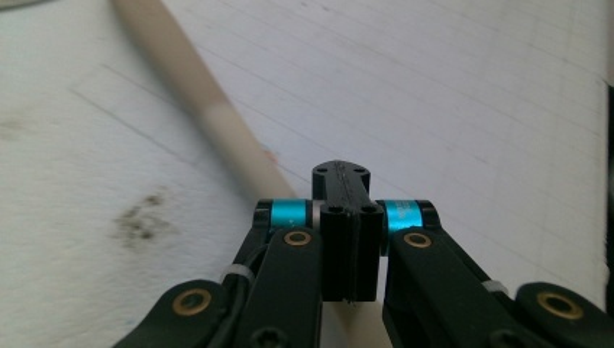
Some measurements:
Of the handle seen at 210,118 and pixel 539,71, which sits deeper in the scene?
pixel 539,71
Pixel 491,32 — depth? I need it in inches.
8.4 inches
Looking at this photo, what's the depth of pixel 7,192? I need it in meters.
0.114 meters
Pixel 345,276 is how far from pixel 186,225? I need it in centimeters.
6.8 centimeters
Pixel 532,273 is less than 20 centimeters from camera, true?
yes
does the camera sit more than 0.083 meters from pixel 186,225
yes
